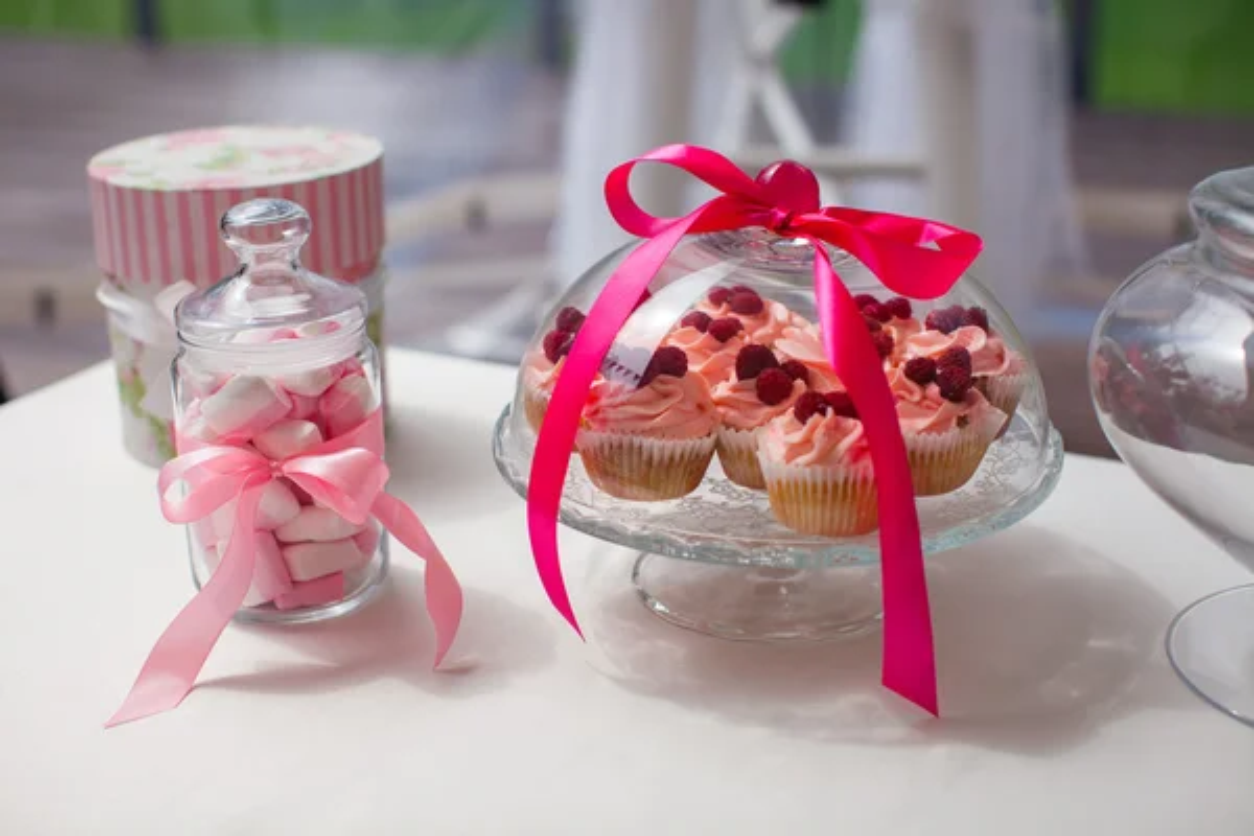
(1) Judging true size rather than image size, which is larger, the floral box lid at [222, 176] or the glass jar at [283, 408]?
Solution: the glass jar
(2) I'm wondering whether the glass dome cover is less wide than 50 centimetres. Return a boolean.
Solution: true
(3) Not the length, the width: how wide is the glass jar at [283, 408]?
Solution: ~10 centimetres
(4) Quick question, how long is the glass cake stand?
Solution: ~26 centimetres
